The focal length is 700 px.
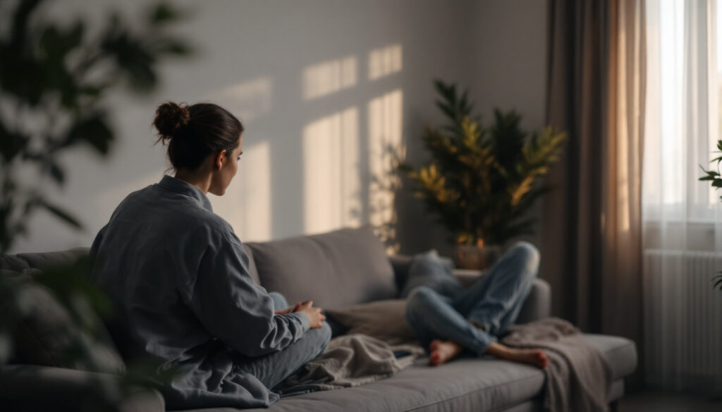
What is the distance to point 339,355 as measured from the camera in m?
2.24

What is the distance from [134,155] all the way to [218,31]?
2.23 feet

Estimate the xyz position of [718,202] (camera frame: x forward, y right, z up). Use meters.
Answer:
(3.39, 1.73, 0.02)

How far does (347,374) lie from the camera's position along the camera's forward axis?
7.22ft

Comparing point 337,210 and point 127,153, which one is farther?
point 337,210

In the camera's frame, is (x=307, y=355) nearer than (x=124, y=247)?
No

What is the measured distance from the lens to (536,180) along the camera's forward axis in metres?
4.13

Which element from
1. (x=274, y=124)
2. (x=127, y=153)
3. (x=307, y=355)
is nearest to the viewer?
(x=307, y=355)

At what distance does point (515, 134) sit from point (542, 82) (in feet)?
1.49

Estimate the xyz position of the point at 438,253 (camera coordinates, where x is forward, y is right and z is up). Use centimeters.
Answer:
(450, 50, -30)

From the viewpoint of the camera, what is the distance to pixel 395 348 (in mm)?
2582

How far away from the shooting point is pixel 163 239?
1.70 meters

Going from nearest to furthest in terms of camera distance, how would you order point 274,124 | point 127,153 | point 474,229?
point 127,153, point 274,124, point 474,229

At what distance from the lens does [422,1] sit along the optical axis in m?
4.25

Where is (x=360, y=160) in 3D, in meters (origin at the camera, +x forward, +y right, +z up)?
(3.85, 0.00, 0.25)

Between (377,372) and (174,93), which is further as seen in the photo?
(174,93)

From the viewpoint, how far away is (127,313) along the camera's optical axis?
169cm

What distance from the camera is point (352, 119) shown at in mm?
3773

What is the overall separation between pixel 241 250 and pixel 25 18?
4.50 ft

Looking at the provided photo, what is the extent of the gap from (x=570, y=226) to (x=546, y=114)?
65cm

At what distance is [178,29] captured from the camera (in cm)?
243

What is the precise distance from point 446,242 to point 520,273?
149cm

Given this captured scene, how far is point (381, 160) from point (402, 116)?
328 mm
